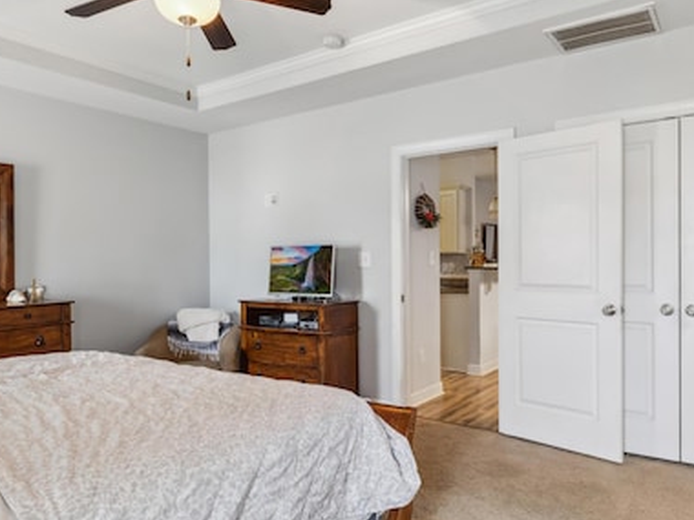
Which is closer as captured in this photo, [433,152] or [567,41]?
[567,41]

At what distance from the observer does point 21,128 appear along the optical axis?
4110 millimetres

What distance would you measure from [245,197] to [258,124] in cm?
67

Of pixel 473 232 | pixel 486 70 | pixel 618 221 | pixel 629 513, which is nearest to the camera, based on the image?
pixel 629 513

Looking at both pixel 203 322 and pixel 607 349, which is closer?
pixel 607 349

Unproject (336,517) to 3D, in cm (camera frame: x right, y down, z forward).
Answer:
(-3, 74, 160)

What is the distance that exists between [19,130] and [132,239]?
1.17 metres

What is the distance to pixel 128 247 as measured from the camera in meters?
4.78

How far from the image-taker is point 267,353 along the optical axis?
14.2ft

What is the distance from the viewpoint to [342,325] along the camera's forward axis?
14.1 feet

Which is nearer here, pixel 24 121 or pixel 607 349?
pixel 607 349

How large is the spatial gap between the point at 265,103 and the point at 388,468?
3.45 meters

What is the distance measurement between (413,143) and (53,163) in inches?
107

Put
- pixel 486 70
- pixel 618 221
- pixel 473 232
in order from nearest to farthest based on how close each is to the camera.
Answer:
pixel 618 221
pixel 486 70
pixel 473 232

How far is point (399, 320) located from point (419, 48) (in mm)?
1961

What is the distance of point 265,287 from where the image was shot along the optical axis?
5128 millimetres

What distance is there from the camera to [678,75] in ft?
10.5

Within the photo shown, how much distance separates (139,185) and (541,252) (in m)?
3.35

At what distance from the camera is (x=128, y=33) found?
11.8ft

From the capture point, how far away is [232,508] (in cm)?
128

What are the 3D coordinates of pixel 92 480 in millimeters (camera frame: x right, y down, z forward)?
(-525, 457, 1156)

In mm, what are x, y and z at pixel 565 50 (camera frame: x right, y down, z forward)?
(1337, -1281, 3459)

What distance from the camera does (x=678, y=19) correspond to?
306cm
